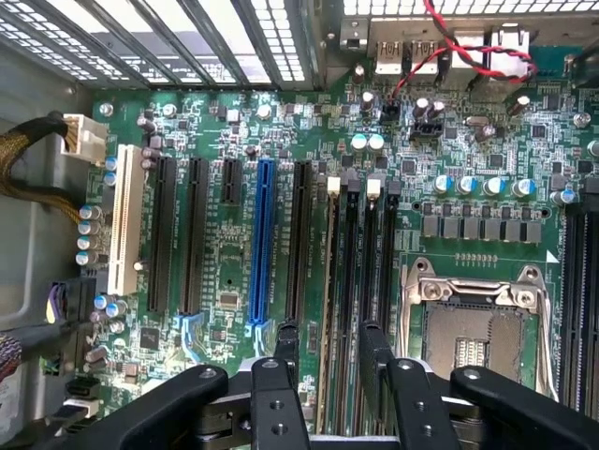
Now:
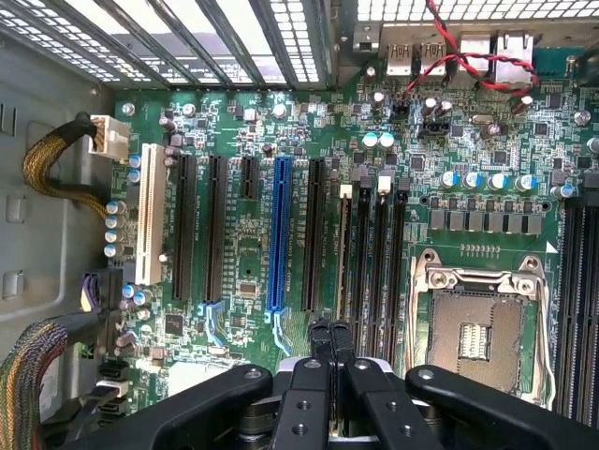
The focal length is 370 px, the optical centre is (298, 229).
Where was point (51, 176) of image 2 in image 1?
[16, 176]
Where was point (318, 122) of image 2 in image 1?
[305, 123]
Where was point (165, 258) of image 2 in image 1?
[140, 266]
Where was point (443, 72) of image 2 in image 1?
[435, 71]
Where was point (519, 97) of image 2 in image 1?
[515, 97]
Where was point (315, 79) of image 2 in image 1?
[301, 77]
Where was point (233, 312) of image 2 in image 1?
[213, 325]
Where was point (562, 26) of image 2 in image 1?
[559, 22]
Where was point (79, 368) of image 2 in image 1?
[44, 386]
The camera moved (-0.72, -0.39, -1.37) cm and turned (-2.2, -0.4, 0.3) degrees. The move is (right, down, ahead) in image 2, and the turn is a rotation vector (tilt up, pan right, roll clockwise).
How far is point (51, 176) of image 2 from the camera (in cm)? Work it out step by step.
Same point in image 1: (16, 176)
Lens distortion: small
Corrected for the turn = (16, 176) rotated by (2.2, 0.4, -0.3) degrees = (18, 163)
Parallax in x = 18 − 51 = -33 px
Pixels from centre = 18 − 298 = -280 px
Depth = (focal length × move right − pixels from centre × move ahead) / parallax = (370 × (-0.72) − (-280) × (-1.37)) / (-33) = (-266.4 − 383.6) / (-33) = -650 / (-33) = 19.7 cm
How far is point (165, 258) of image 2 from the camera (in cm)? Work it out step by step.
Same point in image 1: (140, 266)
Lens distortion: small
Corrected for the turn = (140, 266) rotated by (2.2, 0.4, -0.3) degrees = (144, 252)
Parallax in x = 144 − 165 = -21 px
Pixels from centre = 144 − 298 = -154 px
Depth = (focal length × move right − pixels from centre × move ahead) / parallax = (370 × (-0.72) − (-154) × (-1.37)) / (-21) = (-266.4 − 210.98) / (-21) = -477.38 / (-21) = 22.7 cm
